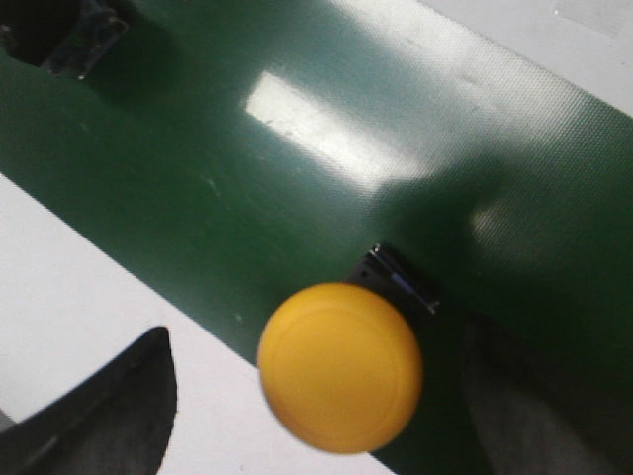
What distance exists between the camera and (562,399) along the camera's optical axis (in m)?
0.078

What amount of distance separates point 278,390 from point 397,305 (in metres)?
0.070

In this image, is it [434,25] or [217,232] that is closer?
[434,25]

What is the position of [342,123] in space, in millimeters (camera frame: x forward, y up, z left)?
(185, 39, -11)

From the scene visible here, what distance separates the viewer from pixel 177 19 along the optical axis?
200 millimetres

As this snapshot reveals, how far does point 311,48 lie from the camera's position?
0.612 feet

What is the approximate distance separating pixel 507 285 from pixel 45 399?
28.6cm

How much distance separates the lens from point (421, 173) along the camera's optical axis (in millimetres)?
178

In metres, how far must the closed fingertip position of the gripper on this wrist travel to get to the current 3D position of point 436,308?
0.073

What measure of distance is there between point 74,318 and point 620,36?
0.325m

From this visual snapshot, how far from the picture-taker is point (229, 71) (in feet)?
0.642

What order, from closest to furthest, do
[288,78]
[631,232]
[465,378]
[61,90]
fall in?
1. [465,378]
2. [631,232]
3. [288,78]
4. [61,90]

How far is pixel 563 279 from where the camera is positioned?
166 millimetres

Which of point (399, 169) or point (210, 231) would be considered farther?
point (210, 231)

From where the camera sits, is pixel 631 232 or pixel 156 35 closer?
pixel 631 232

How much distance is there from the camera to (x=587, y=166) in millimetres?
163

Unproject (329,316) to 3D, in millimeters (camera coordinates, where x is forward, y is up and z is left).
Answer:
(104, -19, -4)

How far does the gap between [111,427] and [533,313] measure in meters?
0.140

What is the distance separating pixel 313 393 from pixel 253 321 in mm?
95

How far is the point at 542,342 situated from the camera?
16.9 centimetres

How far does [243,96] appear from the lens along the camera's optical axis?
194mm

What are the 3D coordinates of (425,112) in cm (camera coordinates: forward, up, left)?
(17.7, 4.1, -4.1)

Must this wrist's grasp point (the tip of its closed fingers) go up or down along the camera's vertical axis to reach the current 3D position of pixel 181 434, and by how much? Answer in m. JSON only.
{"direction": "down", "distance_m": 0.091}

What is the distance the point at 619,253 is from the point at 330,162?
0.103 m

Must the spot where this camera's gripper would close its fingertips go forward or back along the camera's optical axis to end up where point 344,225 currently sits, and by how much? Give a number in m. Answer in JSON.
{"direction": "forward", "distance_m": 0.069}

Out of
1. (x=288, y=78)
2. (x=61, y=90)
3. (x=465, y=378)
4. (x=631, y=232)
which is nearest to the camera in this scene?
(x=465, y=378)

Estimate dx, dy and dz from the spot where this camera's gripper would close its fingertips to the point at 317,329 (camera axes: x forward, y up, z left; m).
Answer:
(-0.012, 0.010, 0.002)
